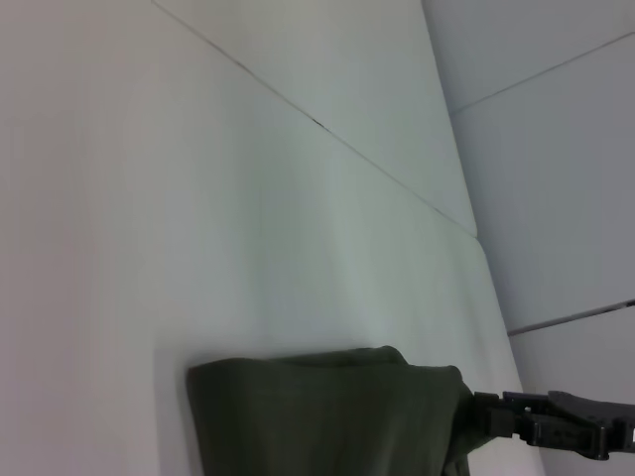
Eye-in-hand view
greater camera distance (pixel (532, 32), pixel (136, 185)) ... Pixel (532, 32)
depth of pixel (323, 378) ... 14.7 inches
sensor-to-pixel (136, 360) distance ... 11.0 inches
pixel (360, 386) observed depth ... 15.9 inches
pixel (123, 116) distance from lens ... 12.8 inches
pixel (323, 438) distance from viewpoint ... 14.0 inches
